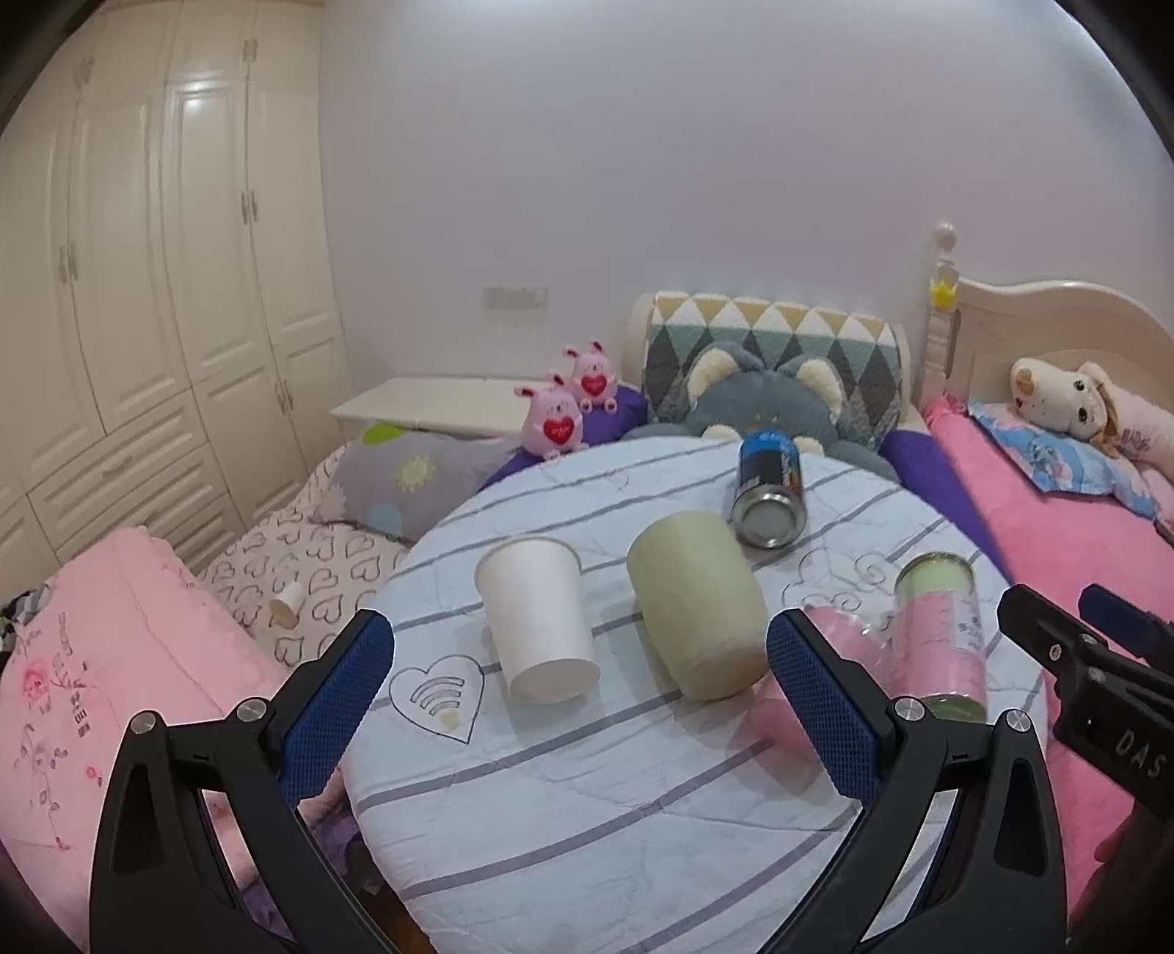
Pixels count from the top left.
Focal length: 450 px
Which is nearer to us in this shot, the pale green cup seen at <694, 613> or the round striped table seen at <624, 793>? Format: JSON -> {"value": "round striped table"}
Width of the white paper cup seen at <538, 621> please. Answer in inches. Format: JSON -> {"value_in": 2.3}
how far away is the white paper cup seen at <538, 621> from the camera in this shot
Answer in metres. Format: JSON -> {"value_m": 0.247}
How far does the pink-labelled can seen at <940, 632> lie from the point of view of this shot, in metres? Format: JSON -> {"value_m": 0.187}
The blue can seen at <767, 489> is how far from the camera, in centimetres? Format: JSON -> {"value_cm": 34.8}
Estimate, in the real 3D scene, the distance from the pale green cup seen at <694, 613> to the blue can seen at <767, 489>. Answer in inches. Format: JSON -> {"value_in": 6.1}
